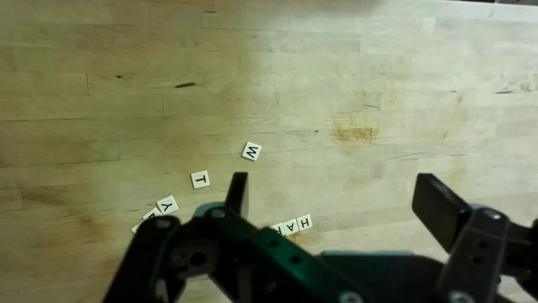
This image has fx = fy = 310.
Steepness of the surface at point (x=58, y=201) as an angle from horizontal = 0°
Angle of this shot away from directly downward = 18°
